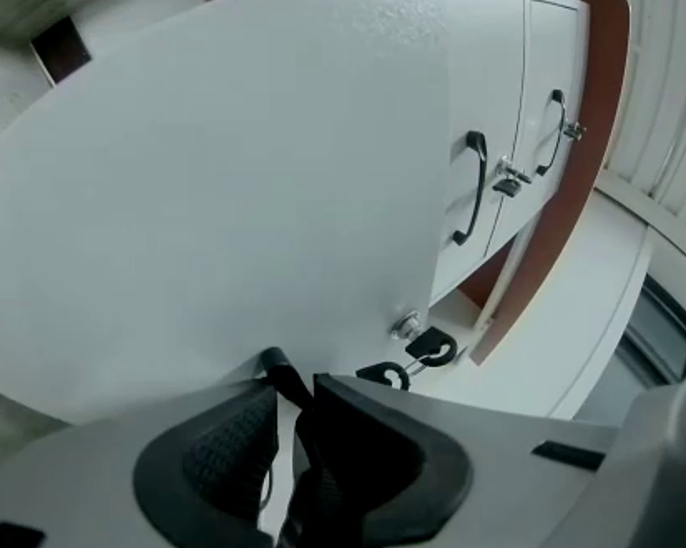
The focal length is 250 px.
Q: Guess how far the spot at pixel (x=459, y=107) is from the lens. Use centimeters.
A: Approximately 14.4 cm
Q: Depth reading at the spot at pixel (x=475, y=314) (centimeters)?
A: Approximately 82.4 cm
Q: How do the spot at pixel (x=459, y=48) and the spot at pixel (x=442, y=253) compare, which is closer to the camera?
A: The spot at pixel (x=459, y=48)
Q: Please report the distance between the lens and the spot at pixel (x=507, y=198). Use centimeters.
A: Approximately 27.4 cm
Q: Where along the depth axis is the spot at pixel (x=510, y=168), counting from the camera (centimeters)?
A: Approximately 21.2 cm
